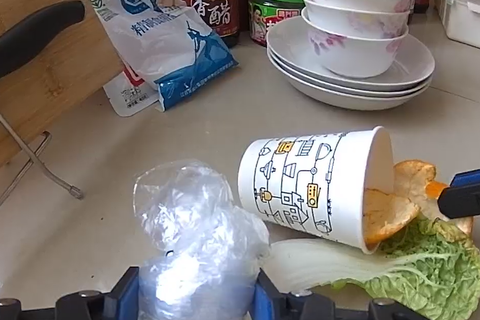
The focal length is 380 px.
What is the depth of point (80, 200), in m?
0.289
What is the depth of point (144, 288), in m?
0.131
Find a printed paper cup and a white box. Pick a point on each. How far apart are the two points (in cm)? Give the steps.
Printed paper cup: at (307, 184), depth ≈ 19.9 cm
White box: at (472, 15), depth ≈ 43.1 cm
Offset across the image ≈ 44.8 cm
Depth offset = 43.1 − 19.9 = 23.2 cm
Total distance = √(offset across the image² + depth offset²) = √(44.8² + 23.2²) = 50.5 cm
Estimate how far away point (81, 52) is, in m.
0.293
